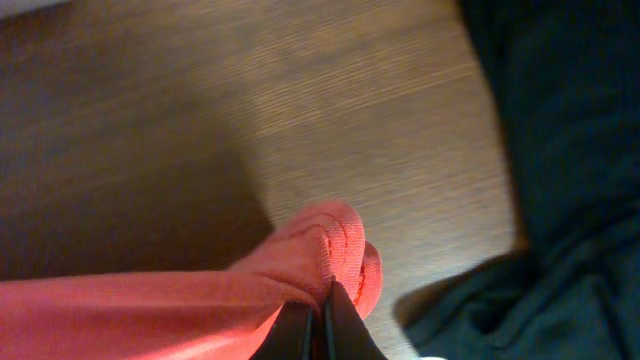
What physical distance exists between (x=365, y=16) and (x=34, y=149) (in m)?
0.280

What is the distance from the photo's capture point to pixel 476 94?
25.5 centimetres

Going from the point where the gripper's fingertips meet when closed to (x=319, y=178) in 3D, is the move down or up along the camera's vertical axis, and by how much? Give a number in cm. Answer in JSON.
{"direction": "up", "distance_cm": 3.5}

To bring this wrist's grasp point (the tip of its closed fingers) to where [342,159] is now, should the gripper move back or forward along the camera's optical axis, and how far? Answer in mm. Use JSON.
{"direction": "forward", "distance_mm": 159}

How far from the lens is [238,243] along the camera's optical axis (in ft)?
0.829

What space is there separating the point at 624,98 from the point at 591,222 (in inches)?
3.85

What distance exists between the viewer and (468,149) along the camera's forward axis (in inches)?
10.03

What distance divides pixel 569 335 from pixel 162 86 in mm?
358

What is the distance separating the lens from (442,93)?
0.255 meters

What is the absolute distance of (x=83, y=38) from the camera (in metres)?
0.253

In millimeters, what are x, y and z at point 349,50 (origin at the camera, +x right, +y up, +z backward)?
(25, 101, -255)

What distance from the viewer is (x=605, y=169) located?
0.240m

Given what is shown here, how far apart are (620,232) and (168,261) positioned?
33.5 centimetres

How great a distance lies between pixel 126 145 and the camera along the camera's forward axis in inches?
9.95

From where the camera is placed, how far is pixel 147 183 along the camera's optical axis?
0.829 feet

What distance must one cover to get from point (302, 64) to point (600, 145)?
9.21 inches

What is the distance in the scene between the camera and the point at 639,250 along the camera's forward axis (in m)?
0.227

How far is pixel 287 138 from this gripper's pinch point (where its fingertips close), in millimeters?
174

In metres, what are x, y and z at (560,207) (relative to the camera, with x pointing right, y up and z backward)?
(0.183, -0.021, -0.242)

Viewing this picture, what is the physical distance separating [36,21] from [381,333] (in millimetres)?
365

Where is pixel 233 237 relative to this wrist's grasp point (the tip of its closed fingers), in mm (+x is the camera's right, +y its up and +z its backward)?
(-65, -11, -158)

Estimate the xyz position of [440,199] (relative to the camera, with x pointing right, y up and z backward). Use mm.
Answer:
(97, -16, -254)
